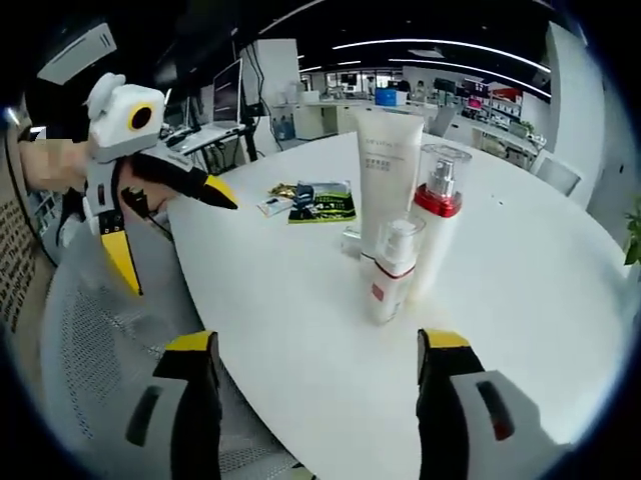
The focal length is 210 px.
The tall white squeeze tube at <386, 170> has a depth from the camera of seventeen centimetres.
From the viewpoint of this photo, point <483, 177> is forty-seven centimetres away.
The estimated depth of point <379, 267> from the camera is sixteen centimetres.
Looking through the camera, point <318, 134> is about three hundred fifty-three centimetres away.
Point <403, 278> lies at roughly fifteen centimetres from the camera.
Looking at point <339, 160> and point <199, 187>, the camera sits closer to point <199, 187>.
From the lens, point <346, 119> is about two hundred sixty-five centimetres away.
